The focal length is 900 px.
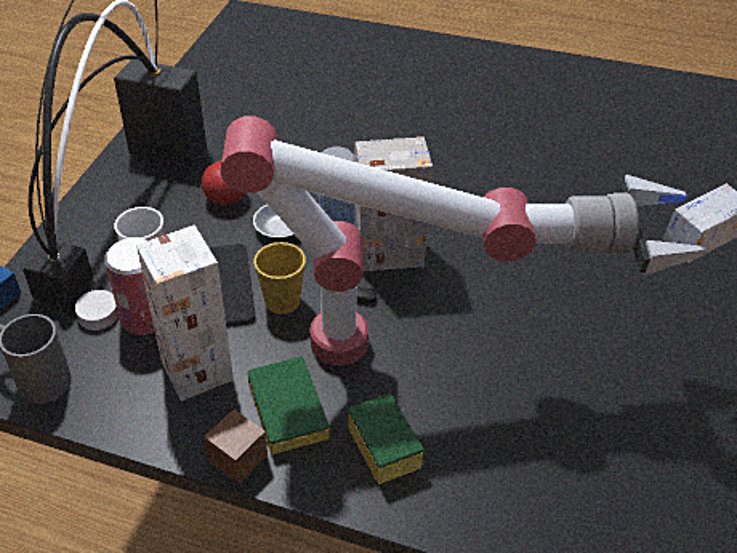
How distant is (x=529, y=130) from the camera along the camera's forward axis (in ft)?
4.97

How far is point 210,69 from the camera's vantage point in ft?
5.37

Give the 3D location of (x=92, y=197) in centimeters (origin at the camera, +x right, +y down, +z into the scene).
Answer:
(-43.0, -12.2, 137.9)

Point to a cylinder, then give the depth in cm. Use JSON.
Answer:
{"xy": [96, 310], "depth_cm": 118.9}

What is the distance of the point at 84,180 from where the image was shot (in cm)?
140.9

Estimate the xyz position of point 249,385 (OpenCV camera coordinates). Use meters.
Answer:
(-0.150, 0.136, 1.130)

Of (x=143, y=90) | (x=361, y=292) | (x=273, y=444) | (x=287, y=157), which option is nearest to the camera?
(x=287, y=157)

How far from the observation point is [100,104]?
280.4 cm

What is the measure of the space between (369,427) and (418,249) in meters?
0.31

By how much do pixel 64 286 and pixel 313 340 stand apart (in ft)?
1.13

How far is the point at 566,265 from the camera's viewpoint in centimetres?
129.4

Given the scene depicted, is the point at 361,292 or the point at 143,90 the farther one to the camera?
the point at 143,90

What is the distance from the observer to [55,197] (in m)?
1.14

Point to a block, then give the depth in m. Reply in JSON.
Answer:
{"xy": [236, 446], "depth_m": 1.013}

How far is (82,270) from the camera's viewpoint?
1.22 m

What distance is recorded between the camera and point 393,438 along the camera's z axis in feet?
3.40

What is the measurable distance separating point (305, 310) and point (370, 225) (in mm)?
145

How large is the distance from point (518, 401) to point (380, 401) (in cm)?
17.7

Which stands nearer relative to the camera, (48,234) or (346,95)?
(48,234)

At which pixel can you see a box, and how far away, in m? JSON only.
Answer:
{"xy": [186, 311], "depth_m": 1.014}
